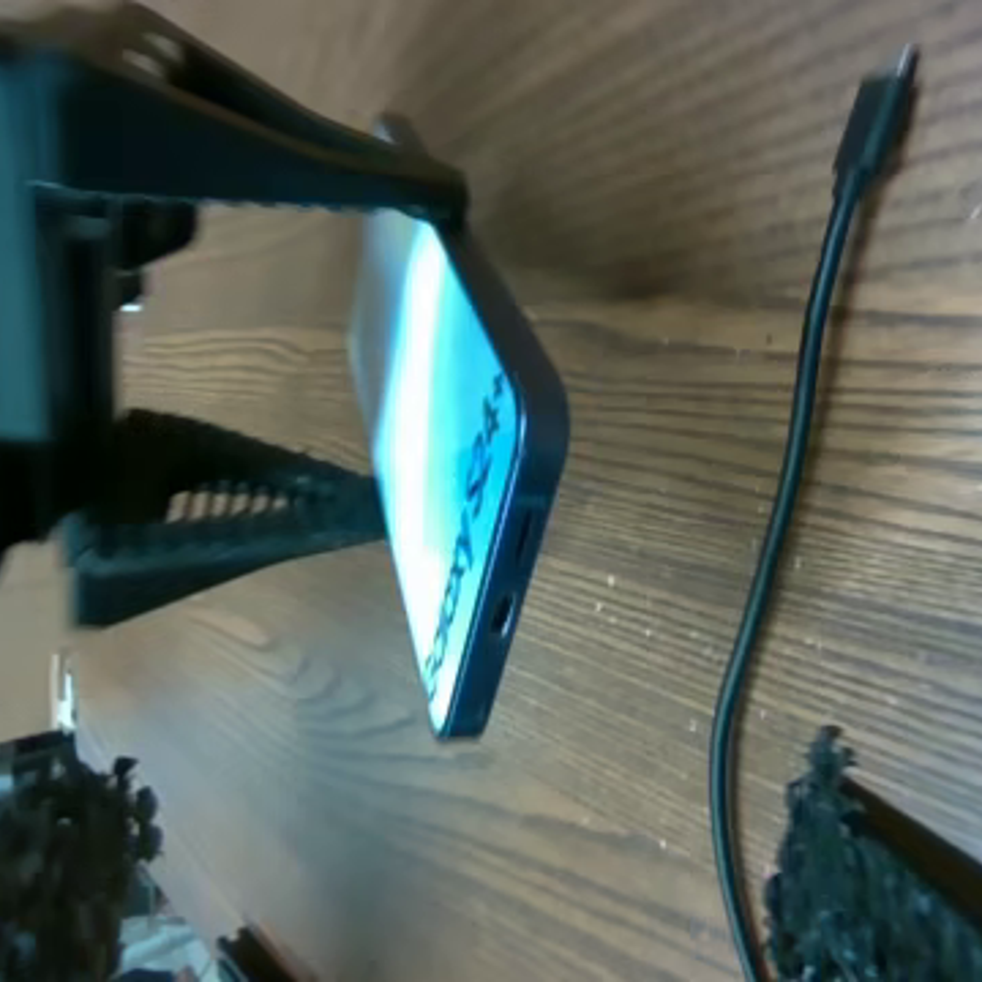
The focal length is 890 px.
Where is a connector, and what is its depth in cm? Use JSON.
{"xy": [887, 91], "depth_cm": 18.6}
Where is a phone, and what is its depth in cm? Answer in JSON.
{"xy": [462, 396], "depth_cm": 14.7}
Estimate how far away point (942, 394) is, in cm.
19.0
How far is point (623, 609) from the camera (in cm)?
26.9
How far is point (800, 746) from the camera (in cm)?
22.6
